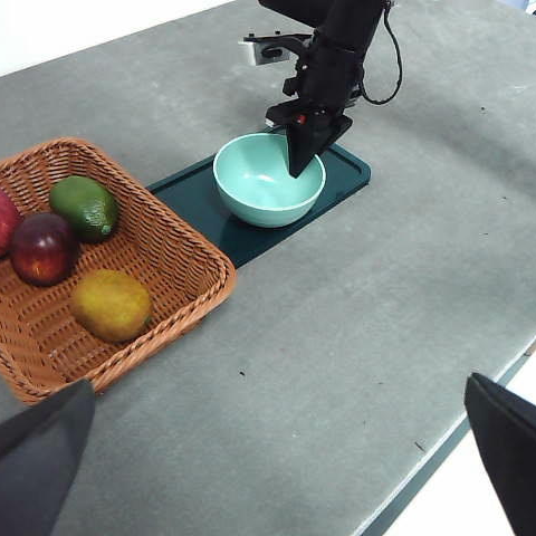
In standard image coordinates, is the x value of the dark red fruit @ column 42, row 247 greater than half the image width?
No.

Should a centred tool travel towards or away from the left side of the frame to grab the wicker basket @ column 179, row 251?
Towards.

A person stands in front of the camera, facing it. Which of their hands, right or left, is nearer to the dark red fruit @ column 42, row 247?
Right.

